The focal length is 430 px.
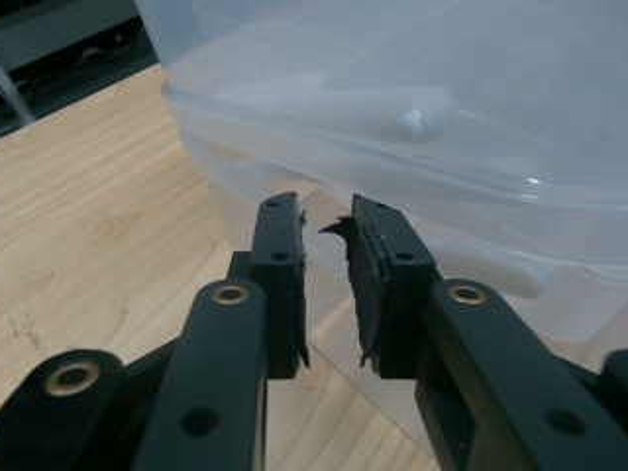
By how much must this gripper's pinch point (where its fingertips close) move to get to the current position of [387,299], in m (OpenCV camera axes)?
(0.010, 0.010, -0.028)

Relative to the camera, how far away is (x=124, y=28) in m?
1.89

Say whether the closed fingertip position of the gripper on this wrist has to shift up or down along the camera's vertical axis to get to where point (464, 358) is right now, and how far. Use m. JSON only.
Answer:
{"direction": "down", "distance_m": 0.017}

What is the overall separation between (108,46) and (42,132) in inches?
72.23

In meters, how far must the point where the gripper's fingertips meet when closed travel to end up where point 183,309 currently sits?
0.15

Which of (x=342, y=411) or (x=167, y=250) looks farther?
(x=167, y=250)

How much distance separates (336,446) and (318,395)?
0.02m

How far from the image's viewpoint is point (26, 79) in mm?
1709

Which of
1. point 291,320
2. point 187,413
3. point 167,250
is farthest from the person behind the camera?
point 167,250

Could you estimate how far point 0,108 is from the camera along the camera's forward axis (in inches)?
62.11

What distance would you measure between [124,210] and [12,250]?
76 millimetres

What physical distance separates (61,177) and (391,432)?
0.29m

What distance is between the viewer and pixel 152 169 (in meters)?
0.32

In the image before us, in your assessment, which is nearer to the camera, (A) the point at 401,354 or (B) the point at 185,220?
(A) the point at 401,354

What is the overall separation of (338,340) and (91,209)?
199mm

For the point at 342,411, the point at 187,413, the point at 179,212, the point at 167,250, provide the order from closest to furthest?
the point at 187,413
the point at 342,411
the point at 167,250
the point at 179,212

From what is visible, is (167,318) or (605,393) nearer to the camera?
(605,393)

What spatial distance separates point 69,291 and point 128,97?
0.22 m

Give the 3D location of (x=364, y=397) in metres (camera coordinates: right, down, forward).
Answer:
(0.023, 0.075, 0.198)

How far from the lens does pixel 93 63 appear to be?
6.016ft

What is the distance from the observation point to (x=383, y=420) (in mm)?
191

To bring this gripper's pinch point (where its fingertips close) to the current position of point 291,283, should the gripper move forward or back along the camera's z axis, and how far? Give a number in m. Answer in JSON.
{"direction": "back", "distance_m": 0.028}

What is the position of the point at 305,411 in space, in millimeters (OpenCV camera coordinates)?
(-4, 81, 196)

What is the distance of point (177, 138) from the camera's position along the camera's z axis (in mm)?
339

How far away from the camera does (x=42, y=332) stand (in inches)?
9.04

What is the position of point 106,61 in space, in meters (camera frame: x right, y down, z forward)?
(-0.917, -0.769, 1.836)

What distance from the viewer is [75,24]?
4.646 feet
